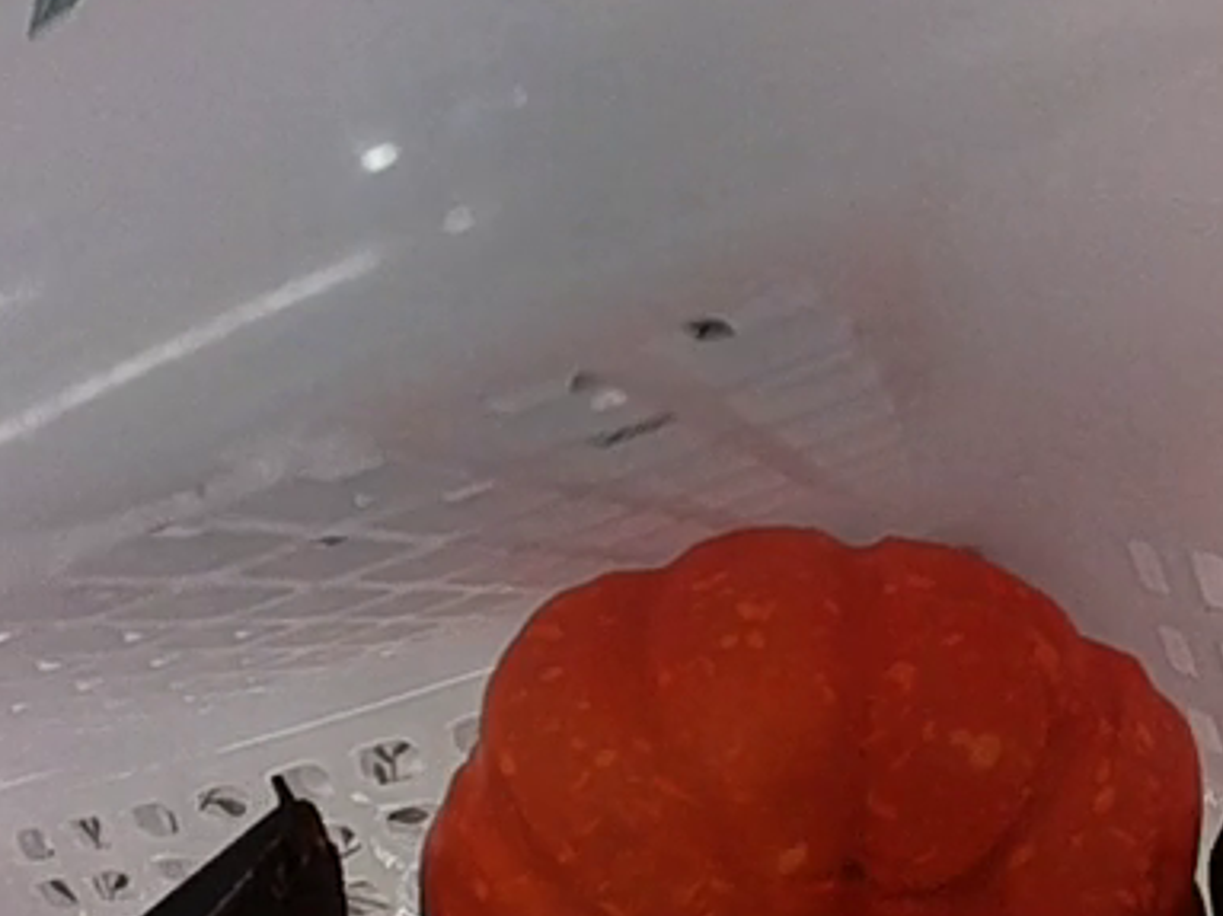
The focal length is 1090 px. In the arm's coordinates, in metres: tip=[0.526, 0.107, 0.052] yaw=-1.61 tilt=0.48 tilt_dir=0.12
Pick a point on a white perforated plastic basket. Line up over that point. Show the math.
White perforated plastic basket: pixel (1157, 138)
Spot straight below the gripper: (775, 864)
Gap right in the picture ~ 0.048 m
Gap up in the picture ~ 0.074 m
Picture right, in the arm's axes = (cos(yaw), sin(yaw)) = (cos(-1.61), sin(-1.61)) = (-0.039, -0.999)
Picture up, in the arm's axes = (-sin(yaw), cos(yaw)) = (0.999, -0.039)
Move = gap right * picture right + gap up * picture up = 0.048 * (-0.039, -0.999) + 0.074 * (0.999, -0.039) = (0.072, -0.051) m
New position = tip + move = (0.526, 0.107) + (0.072, -0.051) = (0.598, 0.056) m
Length of the move = sqrt(0.072**2 + (-0.051)**2) = 0.088 m
Lined up already (within 0.02 m)? 0.088 >= 0.02, so no
